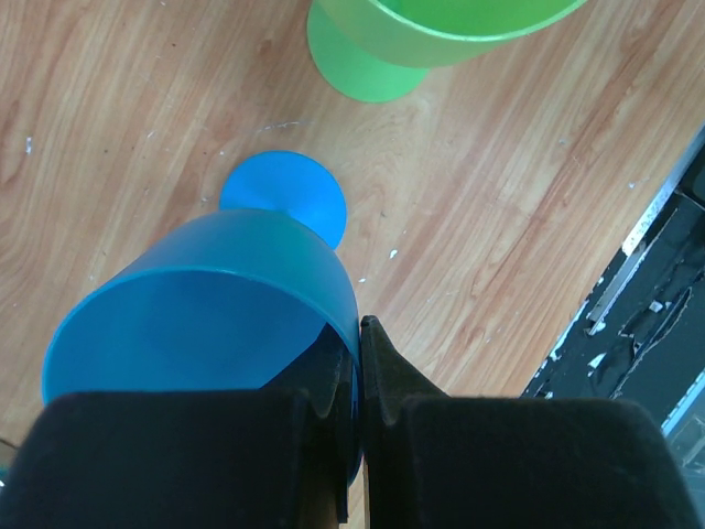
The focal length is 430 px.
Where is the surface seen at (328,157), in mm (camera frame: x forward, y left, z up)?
(257, 18, 67)

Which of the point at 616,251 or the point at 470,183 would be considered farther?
the point at 616,251

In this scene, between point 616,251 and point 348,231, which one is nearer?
point 348,231

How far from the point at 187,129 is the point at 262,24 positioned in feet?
0.23

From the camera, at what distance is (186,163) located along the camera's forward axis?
250 millimetres

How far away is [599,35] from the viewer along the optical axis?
256mm

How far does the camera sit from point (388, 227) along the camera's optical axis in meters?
0.27

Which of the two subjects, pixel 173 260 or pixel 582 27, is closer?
pixel 173 260

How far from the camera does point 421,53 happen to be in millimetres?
111

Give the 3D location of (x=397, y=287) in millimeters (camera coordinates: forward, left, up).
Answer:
(283, -25, -12)

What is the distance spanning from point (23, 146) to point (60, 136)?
0.068 ft

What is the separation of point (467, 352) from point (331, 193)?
0.15 meters

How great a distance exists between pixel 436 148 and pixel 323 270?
171 millimetres

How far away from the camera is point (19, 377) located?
0.890 feet

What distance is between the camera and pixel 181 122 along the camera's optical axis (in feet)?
0.80

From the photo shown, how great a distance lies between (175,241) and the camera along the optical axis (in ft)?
0.36

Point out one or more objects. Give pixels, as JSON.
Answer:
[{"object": "wine glass", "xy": [210, 310]}]

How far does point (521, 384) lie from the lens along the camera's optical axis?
0.31 metres
